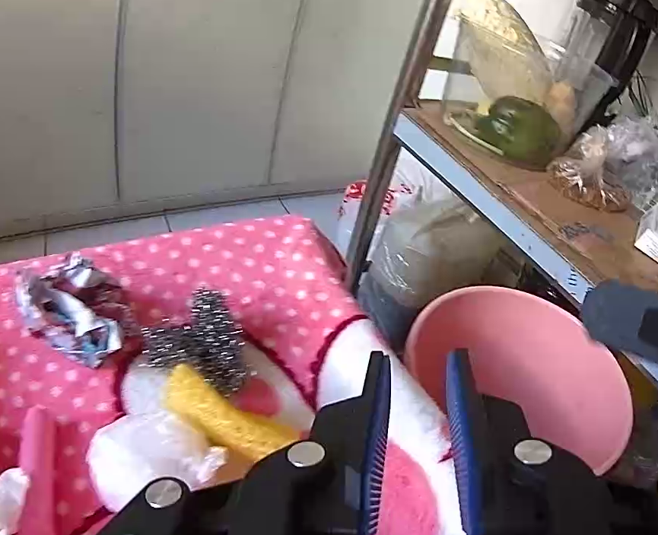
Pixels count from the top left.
Operator: depth of the steel scourer near x=208, y=339
Answer in centimetres. Round it. Tell me briefly.
Robot: 28cm or so.
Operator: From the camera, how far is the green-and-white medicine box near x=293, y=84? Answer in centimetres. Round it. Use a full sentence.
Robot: This image doesn't seem to have a green-and-white medicine box in it.
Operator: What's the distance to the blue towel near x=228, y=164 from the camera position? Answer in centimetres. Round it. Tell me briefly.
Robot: I can't see the blue towel here.
Operator: Give the pixel coordinates of a green pepper.
Robot: x=516, y=127
Operator: Find the real distance, not the image one, between the pink bin near x=516, y=377 and the spot at x=155, y=284. Answer in centimetres. Round it. Tell me briefly.
Robot: I'd say 40cm.
